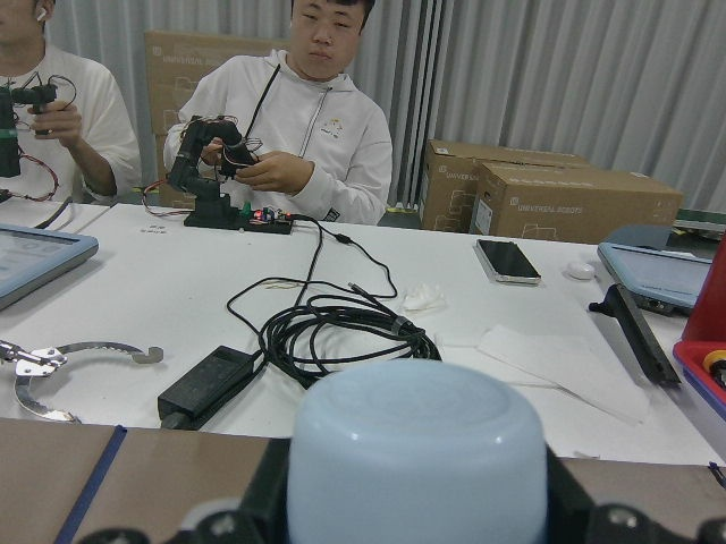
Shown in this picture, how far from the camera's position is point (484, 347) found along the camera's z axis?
0.705 meters

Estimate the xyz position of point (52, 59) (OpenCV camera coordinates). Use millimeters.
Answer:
(-803, -547, 1348)

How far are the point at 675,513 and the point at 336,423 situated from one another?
1.296ft

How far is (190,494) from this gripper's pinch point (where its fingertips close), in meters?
0.265

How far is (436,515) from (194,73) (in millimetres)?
2809

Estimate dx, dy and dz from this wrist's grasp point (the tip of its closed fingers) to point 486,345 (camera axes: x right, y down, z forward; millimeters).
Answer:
(151, 41, 551)

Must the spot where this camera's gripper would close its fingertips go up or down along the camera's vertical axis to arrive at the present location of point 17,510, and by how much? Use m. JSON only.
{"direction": "down", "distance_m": 0.099}

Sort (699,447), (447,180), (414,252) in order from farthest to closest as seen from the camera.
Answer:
(447,180) > (414,252) > (699,447)

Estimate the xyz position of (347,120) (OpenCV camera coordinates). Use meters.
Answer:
(-0.045, -0.384, 1.339)

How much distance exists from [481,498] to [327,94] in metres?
1.323

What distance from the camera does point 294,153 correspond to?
129.7cm

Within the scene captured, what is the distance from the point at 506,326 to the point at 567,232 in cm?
198.8

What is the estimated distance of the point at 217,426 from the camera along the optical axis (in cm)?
52.8

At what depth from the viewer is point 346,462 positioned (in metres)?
0.104

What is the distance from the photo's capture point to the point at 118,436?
406 millimetres

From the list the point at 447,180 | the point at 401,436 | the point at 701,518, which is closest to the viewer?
the point at 401,436

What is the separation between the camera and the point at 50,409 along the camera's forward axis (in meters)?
0.519

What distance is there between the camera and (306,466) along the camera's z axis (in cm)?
11.1

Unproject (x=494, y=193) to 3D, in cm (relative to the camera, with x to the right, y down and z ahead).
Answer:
(62.8, -38.5, 257.7)

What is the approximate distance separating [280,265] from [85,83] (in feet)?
2.950

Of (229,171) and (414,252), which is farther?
(229,171)

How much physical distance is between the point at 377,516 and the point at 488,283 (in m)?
0.804

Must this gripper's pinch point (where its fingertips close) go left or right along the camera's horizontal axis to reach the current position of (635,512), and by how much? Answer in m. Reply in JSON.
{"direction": "right", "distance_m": 0.044}

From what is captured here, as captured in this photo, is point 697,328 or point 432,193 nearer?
point 697,328

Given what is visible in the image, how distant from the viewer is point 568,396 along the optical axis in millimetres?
631

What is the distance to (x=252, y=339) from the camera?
0.677m
